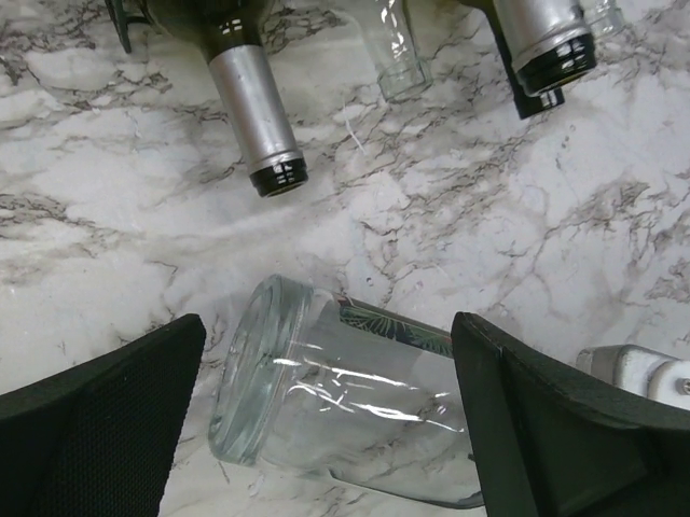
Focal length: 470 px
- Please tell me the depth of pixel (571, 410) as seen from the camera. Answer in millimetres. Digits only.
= 73
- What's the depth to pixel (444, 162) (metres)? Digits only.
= 0.333
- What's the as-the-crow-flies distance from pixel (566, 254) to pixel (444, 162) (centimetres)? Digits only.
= 13.2
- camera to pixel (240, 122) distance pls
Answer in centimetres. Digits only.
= 22.4
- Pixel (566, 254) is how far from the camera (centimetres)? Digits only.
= 37.4
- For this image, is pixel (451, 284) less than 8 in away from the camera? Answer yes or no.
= No
